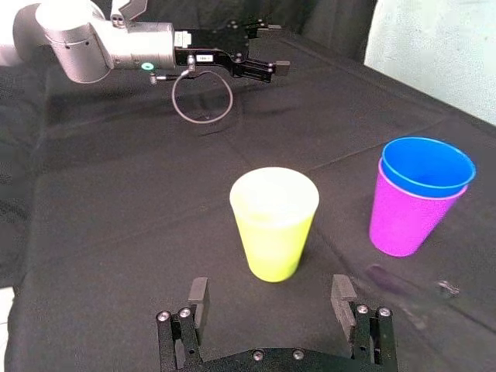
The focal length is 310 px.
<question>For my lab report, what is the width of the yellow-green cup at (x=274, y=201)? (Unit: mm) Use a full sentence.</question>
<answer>To grasp the yellow-green cup at (x=274, y=201), the gripper must open about 56 millimeters.</answer>
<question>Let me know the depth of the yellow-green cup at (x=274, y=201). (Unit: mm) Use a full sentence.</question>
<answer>The camera sees the yellow-green cup at (x=274, y=201) at a depth of 251 millimeters.</answer>
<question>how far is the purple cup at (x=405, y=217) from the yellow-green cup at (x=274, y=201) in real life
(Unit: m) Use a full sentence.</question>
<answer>The yellow-green cup at (x=274, y=201) and the purple cup at (x=405, y=217) are 0.102 meters apart.</answer>
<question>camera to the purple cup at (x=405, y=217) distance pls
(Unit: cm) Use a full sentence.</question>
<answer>The camera is separated from the purple cup at (x=405, y=217) by 23.4 centimeters.</answer>
